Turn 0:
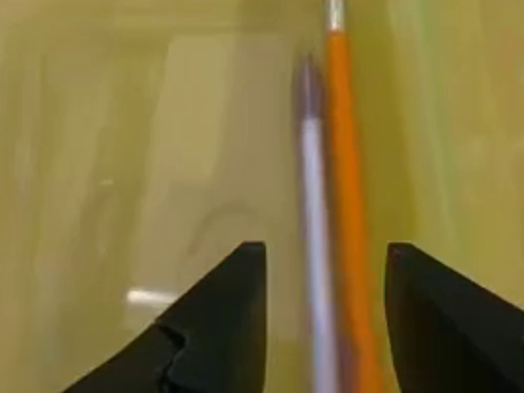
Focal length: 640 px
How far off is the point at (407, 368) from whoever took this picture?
9.4 cm

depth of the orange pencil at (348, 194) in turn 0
19.2 cm

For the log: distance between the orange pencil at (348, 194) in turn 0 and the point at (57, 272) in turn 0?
9.5 cm

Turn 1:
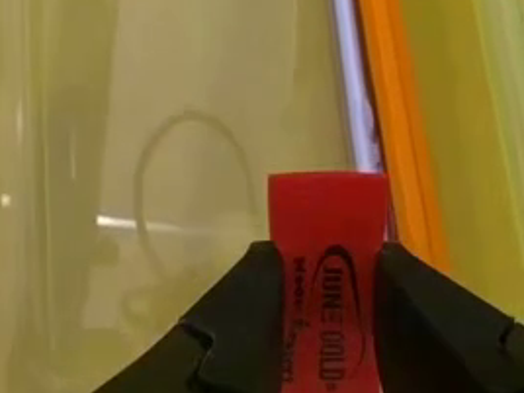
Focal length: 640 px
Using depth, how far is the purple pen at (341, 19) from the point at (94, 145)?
7.8 cm

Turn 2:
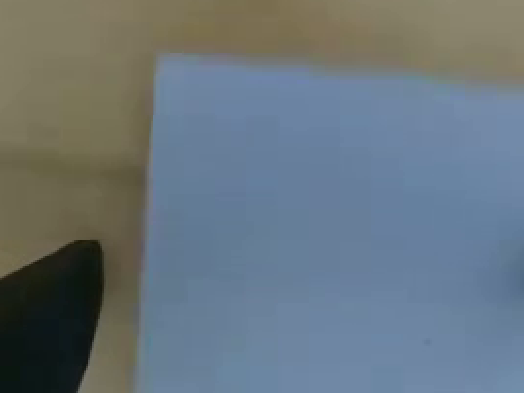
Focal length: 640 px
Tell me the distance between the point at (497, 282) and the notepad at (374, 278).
2.3 cm

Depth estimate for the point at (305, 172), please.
10.8 cm

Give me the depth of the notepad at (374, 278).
11.3 cm

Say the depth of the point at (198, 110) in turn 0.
21.4 cm

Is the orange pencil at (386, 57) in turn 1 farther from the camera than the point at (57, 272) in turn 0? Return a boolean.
false

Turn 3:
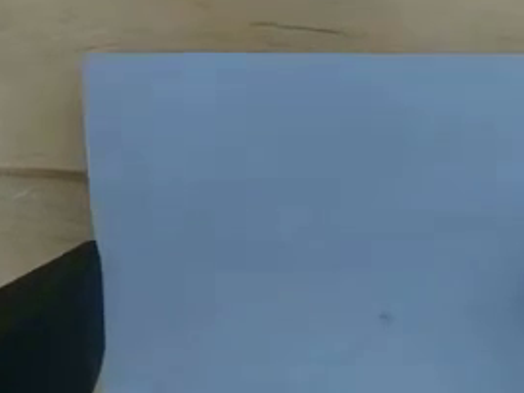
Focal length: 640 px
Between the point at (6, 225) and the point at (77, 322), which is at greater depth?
the point at (6, 225)

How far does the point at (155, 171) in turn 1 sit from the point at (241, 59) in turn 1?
4.0 cm

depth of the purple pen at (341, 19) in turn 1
17.6 cm

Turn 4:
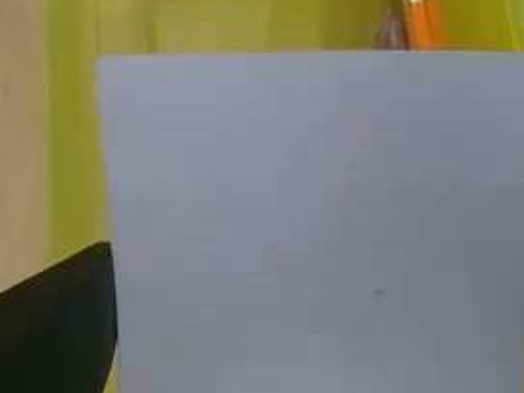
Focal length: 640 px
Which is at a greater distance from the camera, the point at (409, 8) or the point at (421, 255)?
the point at (409, 8)

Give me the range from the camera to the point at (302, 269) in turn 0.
19.5 cm

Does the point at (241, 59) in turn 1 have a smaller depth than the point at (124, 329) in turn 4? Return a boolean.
false

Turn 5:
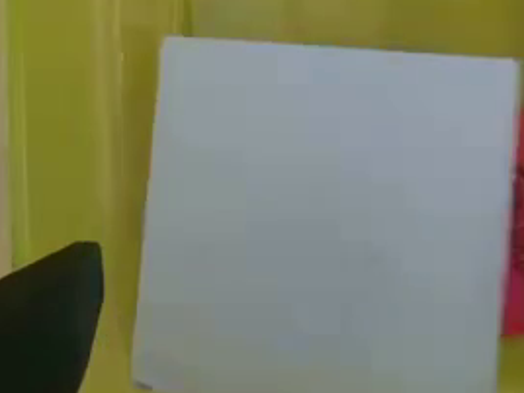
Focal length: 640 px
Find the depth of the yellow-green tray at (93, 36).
14.9 cm

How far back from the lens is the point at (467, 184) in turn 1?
17.0 cm

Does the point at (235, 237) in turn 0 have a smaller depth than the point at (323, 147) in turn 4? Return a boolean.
false

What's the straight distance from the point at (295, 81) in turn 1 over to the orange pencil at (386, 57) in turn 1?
2.7 cm

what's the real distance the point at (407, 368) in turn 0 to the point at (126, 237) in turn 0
12.9 cm

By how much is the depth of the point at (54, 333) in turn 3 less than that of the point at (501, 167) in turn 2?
2.6 cm

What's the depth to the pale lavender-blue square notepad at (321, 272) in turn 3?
10.4 cm

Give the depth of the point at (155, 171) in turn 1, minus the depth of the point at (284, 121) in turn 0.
-3.2 cm

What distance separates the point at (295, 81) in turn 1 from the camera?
17.9 cm

